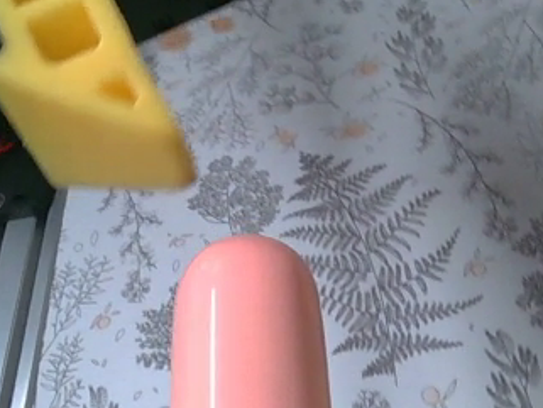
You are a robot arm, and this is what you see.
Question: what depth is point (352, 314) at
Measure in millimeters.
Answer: 336

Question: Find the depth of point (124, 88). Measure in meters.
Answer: 0.110

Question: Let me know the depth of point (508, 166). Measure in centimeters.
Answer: 37.7

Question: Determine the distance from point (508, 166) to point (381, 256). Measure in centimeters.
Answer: 9.1

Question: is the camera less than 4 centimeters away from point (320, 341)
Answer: no

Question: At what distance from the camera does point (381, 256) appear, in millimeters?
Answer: 356

